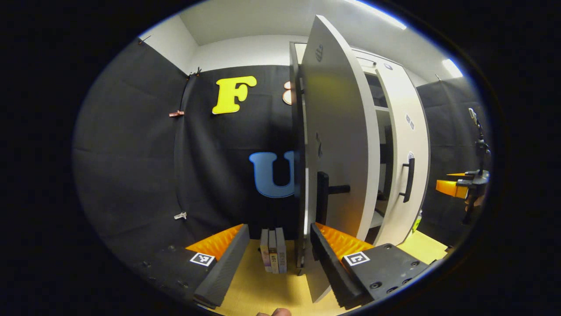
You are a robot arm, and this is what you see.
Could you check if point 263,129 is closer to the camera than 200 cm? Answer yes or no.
yes
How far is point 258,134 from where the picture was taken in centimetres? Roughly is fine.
I'd say 82 cm.
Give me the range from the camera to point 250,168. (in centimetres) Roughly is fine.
Around 83 cm.
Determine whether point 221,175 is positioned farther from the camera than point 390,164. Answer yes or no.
yes
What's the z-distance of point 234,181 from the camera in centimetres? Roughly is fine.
Roughly 81 cm.
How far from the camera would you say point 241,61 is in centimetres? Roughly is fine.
Approximately 76 cm.
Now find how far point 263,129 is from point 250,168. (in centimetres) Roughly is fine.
Straight line: 28 cm.
